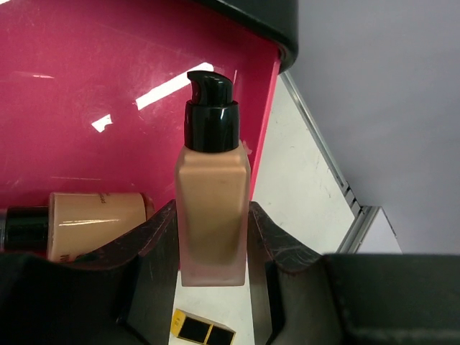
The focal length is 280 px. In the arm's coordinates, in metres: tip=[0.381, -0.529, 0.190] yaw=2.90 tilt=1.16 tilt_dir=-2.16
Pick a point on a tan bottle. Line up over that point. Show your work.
Tan bottle: pixel (214, 201)
Spot straight below the gripper: (119, 211)
Offset right in the picture ≈ -0.017 m, ignoring height (the point only appears right of the landing spot because of the viewpoint)
Offset up in the picture ≈ 0.001 m
Picture right, in the arm's axes = (cos(yaw), sin(yaw)) = (cos(2.90), sin(2.90)) = (-0.971, 0.239)
Picture up, in the arm's axes = (-sin(yaw), cos(yaw)) = (-0.239, -0.971)
Move = offset right × picture right + offset up × picture up = -0.017 × (-0.971, 0.239) + 0.001 × (-0.239, -0.971) = (0.016, -0.005) m
Goal = tip + move = (0.381, -0.529) + (0.016, -0.005) = (0.397, -0.534) m
Distance to move = √(0.016² + (-0.005)²) = 0.017 m
Lined up to begin with (within 0.02 m)? 0.017 < 0.02, so yes
